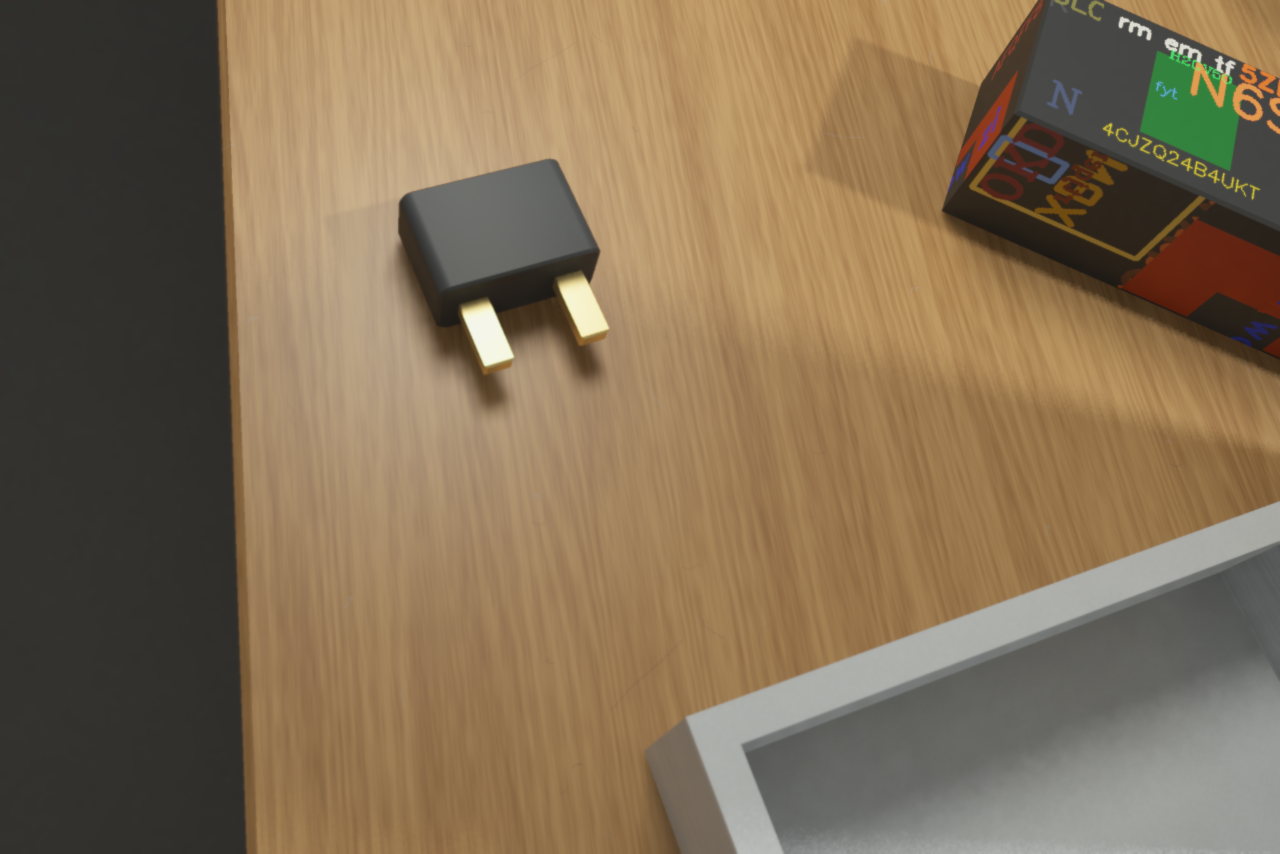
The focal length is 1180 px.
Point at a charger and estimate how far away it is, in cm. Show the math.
Location: (502, 253)
Edges: (422, 291), (594, 239)
Size in the image = sqrt((594 - 422)^2 + (291 - 239)^2) = 180 px
Physical size ≈ 3.8 cm
Depth = focal length * physical size / size in the image = 1180 * 3.8 / 180 = 24.9 cm
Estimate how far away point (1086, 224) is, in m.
0.284
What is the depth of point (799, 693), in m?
0.203
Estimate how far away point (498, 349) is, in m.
0.246
